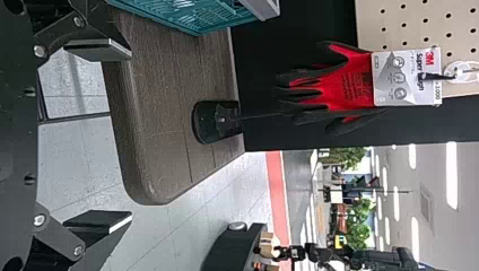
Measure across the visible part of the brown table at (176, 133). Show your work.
Physical size ≈ 25.0 cm
Edge pixels: (164, 27), (183, 192)
Size in the image = sqrt((183 - 164)^2 + (192 - 27)^2) = 166 px
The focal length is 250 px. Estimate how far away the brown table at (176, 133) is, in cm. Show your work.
Depth = focal length * physical size / size in the image = 250 * 25.0 / 166 = 37.7 cm
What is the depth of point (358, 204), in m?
4.498
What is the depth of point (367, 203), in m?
4.423
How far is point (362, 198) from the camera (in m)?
4.480
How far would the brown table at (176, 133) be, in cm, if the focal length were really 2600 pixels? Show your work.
Depth = focal length * physical size / size in the image = 2600 * 25.0 / 166 = 391.6 cm
